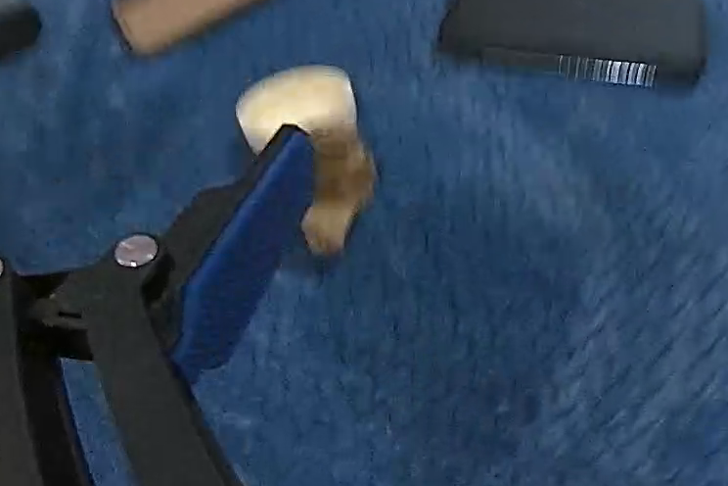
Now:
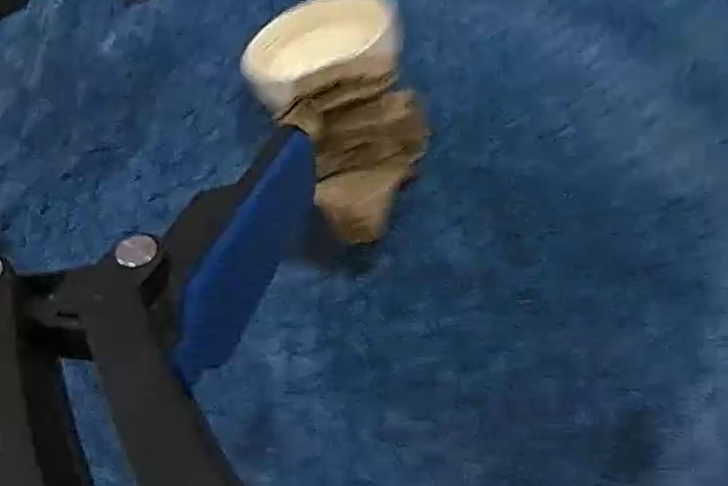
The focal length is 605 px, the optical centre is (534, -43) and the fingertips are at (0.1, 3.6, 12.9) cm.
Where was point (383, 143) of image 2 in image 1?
[344, 182]
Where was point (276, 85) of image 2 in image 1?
[260, 133]
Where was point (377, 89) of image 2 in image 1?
[343, 138]
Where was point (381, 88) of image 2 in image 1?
[346, 138]
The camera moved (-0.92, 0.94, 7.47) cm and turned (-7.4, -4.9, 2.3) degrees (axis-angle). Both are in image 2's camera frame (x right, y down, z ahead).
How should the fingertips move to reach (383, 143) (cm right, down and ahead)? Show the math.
Match in image 1: (344, 182)
Lens distortion: too large to triangulate
Depth by eye: about 17.3 cm
Right of the camera: about -4.5 cm
Down from the camera: about 5.6 cm
From the fingertips = (right, down, depth) - fingertips = (-4.5, 5.6, 17.3) - (0.1, 3.6, 12.9) = (-4.6, 2.0, 4.4) cm
Would closing now pinch that exact spot? no
